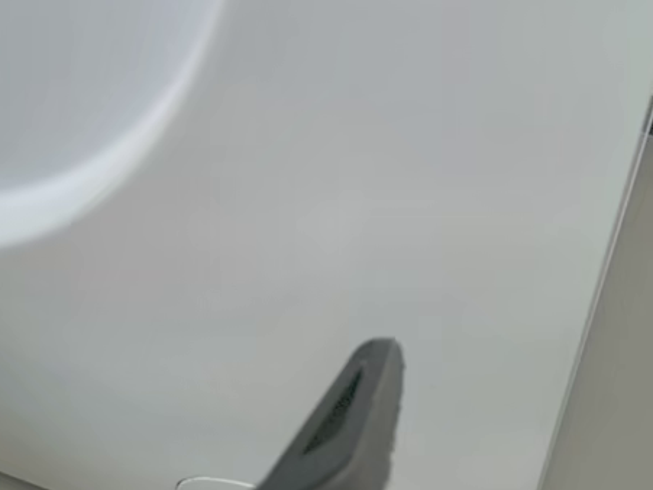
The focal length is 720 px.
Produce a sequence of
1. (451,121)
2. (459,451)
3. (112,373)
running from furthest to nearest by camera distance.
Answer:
(112,373) → (459,451) → (451,121)

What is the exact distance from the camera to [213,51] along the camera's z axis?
0.574 feet

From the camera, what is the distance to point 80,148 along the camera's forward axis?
0.250 m

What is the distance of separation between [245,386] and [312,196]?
0.107 meters

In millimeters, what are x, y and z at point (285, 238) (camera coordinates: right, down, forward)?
(-10, -2, 207)

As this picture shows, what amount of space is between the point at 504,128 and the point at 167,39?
0.091 meters

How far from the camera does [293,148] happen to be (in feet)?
0.599

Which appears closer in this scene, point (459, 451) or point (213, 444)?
point (459, 451)

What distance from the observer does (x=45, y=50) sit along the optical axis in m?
0.234

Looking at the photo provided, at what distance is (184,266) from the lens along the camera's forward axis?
9.34 inches

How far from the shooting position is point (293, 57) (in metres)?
0.165

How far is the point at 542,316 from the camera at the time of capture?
0.596ft

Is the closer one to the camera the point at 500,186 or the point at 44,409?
the point at 500,186

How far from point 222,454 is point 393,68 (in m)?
0.222

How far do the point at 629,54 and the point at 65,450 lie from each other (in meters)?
0.361

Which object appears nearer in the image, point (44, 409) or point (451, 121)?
point (451, 121)

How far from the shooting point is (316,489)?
0.083 metres

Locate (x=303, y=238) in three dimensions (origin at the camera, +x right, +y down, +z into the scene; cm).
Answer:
(-0.6, -0.2, 20.4)

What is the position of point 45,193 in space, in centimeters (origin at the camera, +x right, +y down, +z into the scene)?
(-8.8, -1.6, 26.8)

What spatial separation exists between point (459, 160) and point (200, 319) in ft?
0.407

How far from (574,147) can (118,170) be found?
13.4 cm

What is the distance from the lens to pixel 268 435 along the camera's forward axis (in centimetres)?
29.6

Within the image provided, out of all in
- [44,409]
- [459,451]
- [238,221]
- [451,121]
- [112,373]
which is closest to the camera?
[451,121]
